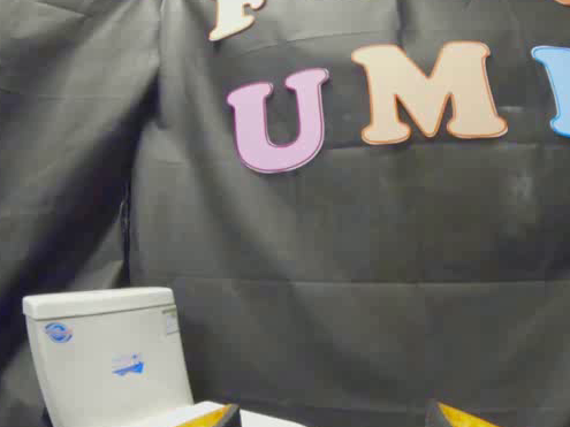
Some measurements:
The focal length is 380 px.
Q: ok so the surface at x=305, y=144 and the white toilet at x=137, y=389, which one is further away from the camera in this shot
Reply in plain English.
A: Between the white toilet at x=137, y=389 and the surface at x=305, y=144, the one that lies farther from the camera is the surface at x=305, y=144.
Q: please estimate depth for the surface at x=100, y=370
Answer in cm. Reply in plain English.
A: The z-distance from the camera to the surface at x=100, y=370 is 61.6 cm.
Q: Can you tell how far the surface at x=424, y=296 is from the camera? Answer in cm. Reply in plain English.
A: Measured from the camera, the surface at x=424, y=296 is 77.9 cm away.
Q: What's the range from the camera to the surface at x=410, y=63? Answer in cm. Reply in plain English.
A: From the lens, the surface at x=410, y=63 is about 83.1 cm away.
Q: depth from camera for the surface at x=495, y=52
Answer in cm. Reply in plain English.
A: The z-distance from the camera to the surface at x=495, y=52 is 76.8 cm.
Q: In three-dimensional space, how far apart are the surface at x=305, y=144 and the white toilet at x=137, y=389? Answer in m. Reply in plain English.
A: Measured point to point, the surface at x=305, y=144 and the white toilet at x=137, y=389 are 0.749 m apart.
